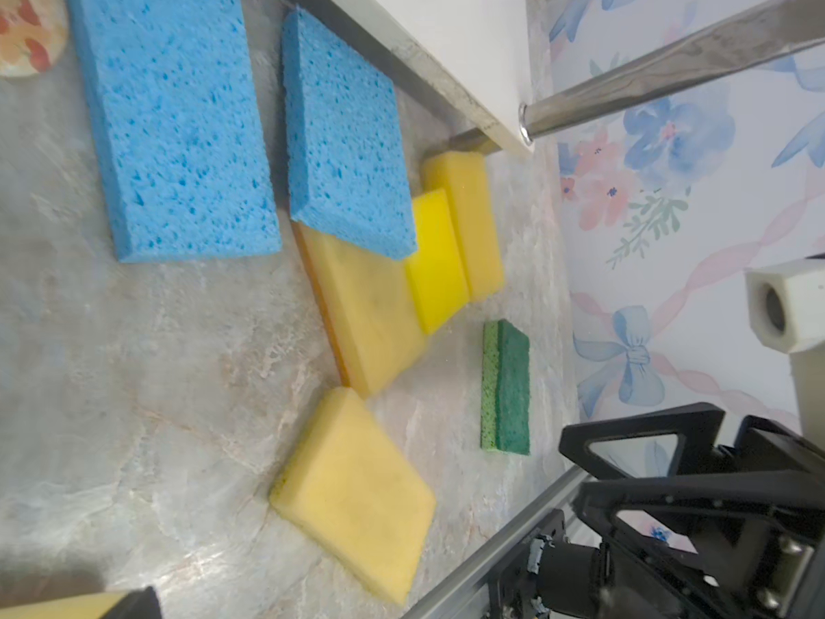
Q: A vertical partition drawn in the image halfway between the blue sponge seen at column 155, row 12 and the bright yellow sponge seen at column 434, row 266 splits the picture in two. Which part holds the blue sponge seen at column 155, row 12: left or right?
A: Left
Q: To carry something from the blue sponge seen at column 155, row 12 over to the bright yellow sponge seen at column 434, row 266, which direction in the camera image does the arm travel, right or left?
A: Right
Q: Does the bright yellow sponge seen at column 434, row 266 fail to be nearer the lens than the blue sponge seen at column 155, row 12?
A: Yes
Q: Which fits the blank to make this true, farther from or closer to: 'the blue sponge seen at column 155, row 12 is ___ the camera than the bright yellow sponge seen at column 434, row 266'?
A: Closer to
